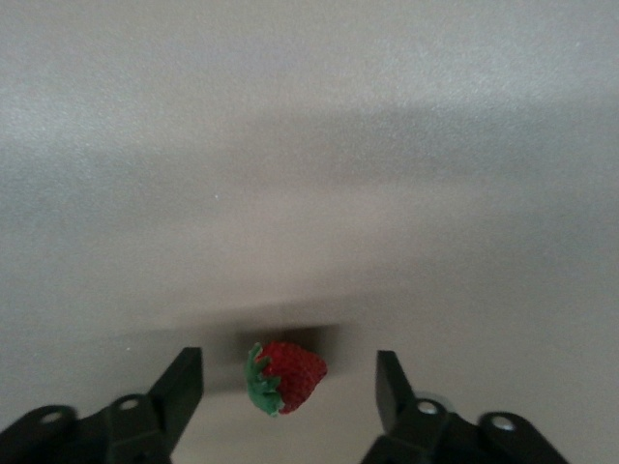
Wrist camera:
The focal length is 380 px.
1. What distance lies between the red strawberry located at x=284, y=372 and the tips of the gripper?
About 1.2 cm from the red strawberry located at x=284, y=372.
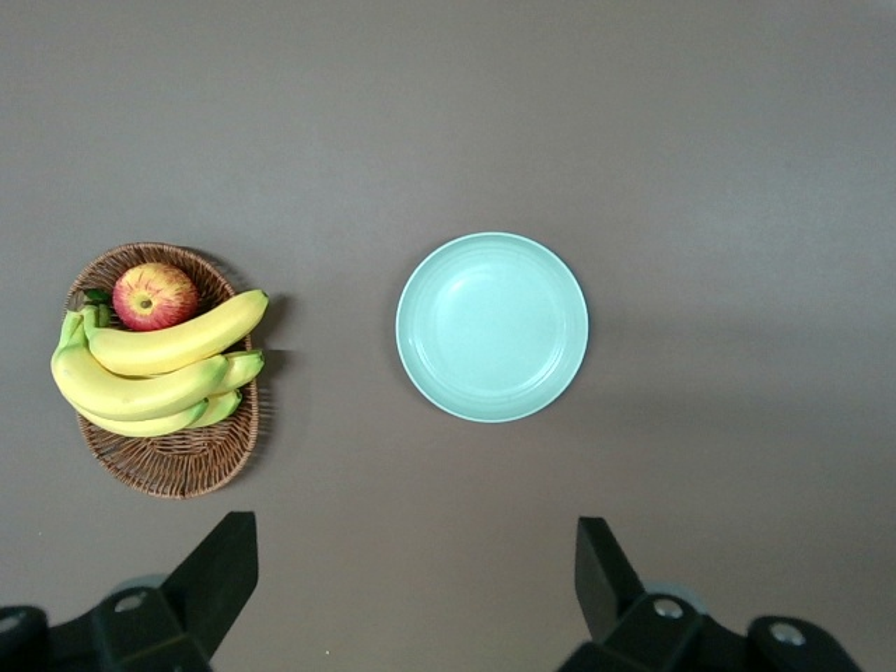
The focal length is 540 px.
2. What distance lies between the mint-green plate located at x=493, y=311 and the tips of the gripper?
About 42.9 cm from the mint-green plate located at x=493, y=311.
